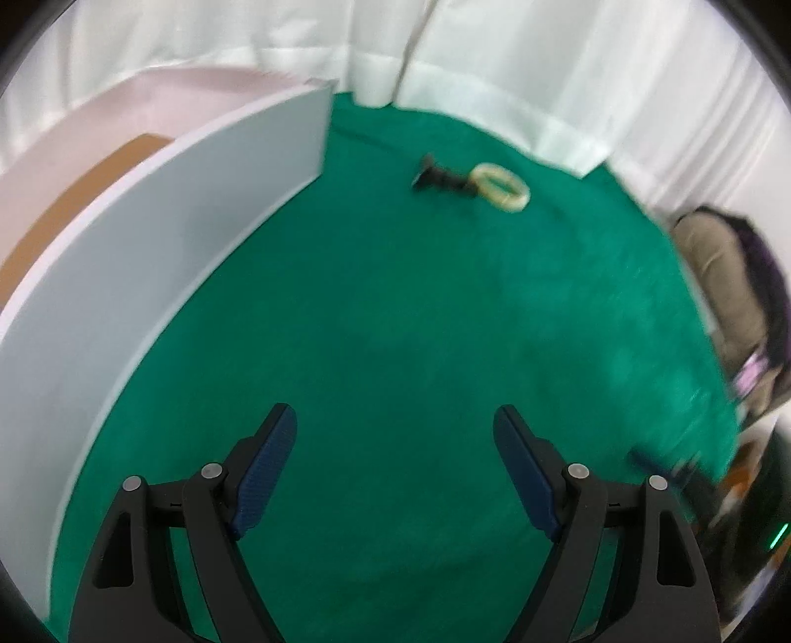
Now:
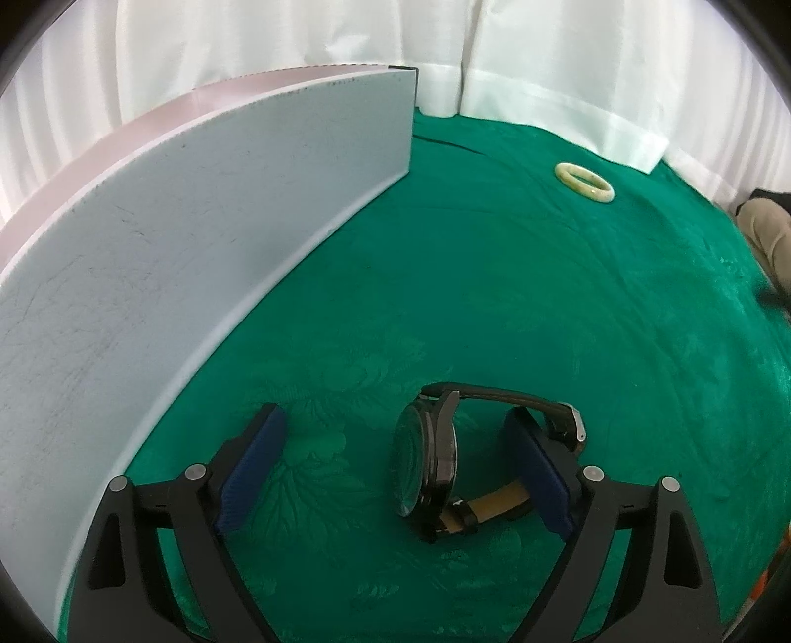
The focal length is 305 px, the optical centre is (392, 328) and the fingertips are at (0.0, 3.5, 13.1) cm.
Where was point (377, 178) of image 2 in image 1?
[289, 184]
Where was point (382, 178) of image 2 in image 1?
[294, 184]
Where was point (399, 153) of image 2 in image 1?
[312, 160]
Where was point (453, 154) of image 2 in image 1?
[372, 153]
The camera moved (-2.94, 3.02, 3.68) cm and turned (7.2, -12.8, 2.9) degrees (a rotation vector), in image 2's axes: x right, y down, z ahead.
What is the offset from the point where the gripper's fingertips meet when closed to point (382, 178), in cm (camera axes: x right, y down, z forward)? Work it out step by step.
Same point in image 1: (294, 184)
Lens distortion: large, but it mostly cancels out here
With the camera's turn undone = (294, 184) rotated by (-7.2, 12.8, -2.9) degrees = (363, 237)
Shift in y = 237 - 178 = 59 px
Pixels from centre = 237 - 328 = -91 px
Depth = (focal length * move down - pixels from centre * move ahead) / shift = (305 * 3.02 - (-91) * 3.68) / 59 = (921.1 - (-334.88)) / 59 = 1255.98 / 59 = 21.3 cm
Right of the camera ≈ -0.8 cm
Down from the camera ≈ -11.4 cm
From the fingertips = (right, down, depth) - fingertips = (-0.8, -11.4, 21.3) - (0.0, 3.5, 13.1) = (-0.8, -14.9, 8.2) cm
Between the fingers? no
